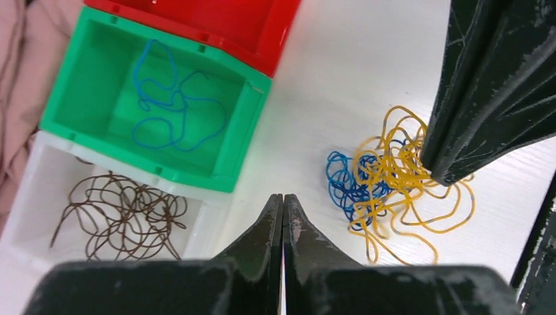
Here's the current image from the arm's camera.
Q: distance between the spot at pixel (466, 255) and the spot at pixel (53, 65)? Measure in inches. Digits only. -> 18.3
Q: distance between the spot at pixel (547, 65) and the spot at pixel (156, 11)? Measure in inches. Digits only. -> 14.8
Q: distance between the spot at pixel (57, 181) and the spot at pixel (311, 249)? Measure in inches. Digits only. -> 13.3
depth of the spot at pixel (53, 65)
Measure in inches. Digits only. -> 13.4
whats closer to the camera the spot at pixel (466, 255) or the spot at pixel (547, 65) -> spot at pixel (547, 65)
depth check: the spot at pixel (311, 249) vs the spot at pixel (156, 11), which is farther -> spot at pixel (156, 11)
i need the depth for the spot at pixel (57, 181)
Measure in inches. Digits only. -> 13.0
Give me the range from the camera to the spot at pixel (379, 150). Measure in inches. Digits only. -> 12.7
